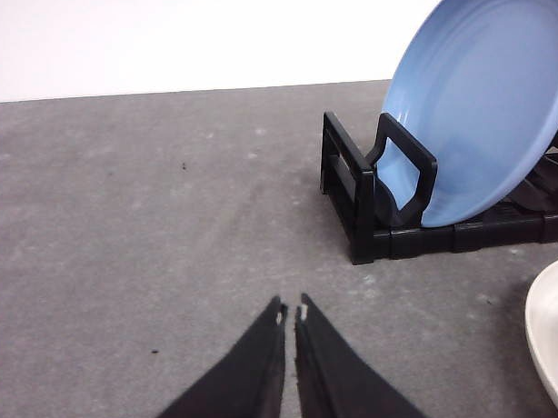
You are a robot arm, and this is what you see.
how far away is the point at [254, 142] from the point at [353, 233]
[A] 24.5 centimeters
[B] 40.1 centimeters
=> [A]
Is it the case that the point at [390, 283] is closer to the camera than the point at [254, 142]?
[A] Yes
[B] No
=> [A]
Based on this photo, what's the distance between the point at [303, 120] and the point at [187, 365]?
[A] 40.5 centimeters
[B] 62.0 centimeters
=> [A]
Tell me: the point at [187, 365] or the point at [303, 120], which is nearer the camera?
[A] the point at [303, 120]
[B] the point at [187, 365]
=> [B]
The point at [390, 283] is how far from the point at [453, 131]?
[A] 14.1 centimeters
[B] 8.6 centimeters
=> [A]
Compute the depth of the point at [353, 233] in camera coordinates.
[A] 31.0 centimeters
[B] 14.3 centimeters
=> [A]
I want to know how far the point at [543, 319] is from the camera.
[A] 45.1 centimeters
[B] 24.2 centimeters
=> [B]
